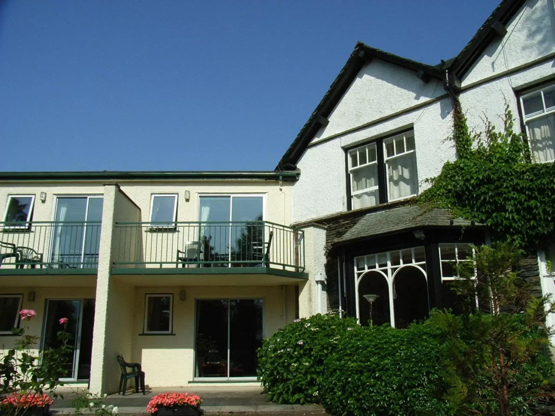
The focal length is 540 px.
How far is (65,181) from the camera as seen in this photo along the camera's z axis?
51.9 ft

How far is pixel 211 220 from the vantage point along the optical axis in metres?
15.3

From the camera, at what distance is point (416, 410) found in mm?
8656

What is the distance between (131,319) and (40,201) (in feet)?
14.7

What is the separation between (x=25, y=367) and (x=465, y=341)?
5785 mm

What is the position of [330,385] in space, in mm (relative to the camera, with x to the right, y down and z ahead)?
(983, 3292, 10062)

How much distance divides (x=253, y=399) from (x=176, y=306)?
4315 millimetres

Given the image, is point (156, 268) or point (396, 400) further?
point (156, 268)

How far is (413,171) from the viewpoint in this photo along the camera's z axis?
42.5 feet

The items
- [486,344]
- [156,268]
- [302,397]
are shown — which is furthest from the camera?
[156,268]

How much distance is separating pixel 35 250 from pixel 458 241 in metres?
11.0

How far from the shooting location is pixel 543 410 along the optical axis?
297 inches

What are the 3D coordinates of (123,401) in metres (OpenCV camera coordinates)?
(-3.29, 4.13, 11.56)

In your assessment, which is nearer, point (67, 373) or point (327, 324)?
point (327, 324)

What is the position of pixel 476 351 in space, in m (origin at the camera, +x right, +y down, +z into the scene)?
(2.18, 1.57, 5.93)

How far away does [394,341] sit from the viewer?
959 centimetres

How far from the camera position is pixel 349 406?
370 inches

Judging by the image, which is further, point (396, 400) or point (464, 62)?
point (464, 62)

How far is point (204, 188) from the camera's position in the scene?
1580 centimetres

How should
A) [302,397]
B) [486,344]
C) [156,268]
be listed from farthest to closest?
[156,268]
[302,397]
[486,344]

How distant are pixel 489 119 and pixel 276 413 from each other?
292 inches

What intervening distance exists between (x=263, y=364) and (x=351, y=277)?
2.94 metres

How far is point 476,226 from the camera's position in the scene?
35.7 ft
